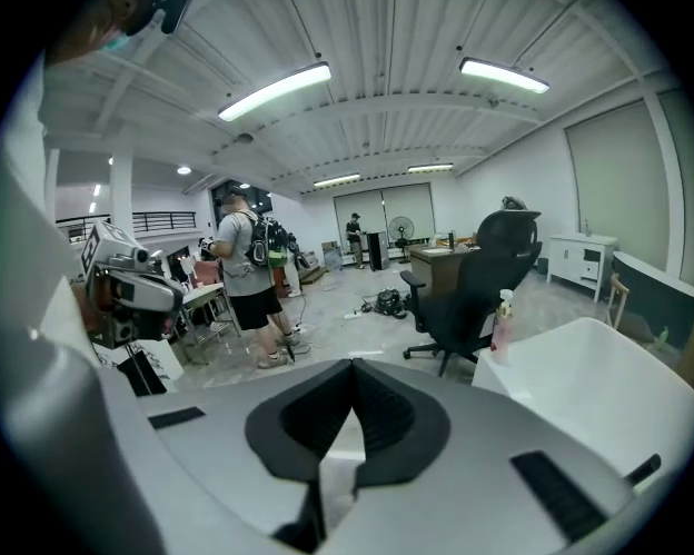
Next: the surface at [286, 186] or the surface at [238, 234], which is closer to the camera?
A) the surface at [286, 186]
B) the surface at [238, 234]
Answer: B
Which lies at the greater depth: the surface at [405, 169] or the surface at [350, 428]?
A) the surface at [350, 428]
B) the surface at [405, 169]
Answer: B
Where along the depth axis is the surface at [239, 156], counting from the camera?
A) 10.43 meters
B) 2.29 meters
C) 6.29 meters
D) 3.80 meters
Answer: B
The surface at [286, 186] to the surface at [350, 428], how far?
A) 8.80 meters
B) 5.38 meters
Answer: B
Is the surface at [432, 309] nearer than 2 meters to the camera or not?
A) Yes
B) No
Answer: A
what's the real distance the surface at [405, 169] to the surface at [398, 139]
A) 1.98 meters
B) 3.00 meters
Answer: A
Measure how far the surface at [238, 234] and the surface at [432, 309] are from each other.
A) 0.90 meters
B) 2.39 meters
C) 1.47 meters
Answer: C
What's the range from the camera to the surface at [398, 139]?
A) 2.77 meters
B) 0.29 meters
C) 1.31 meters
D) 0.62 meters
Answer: A
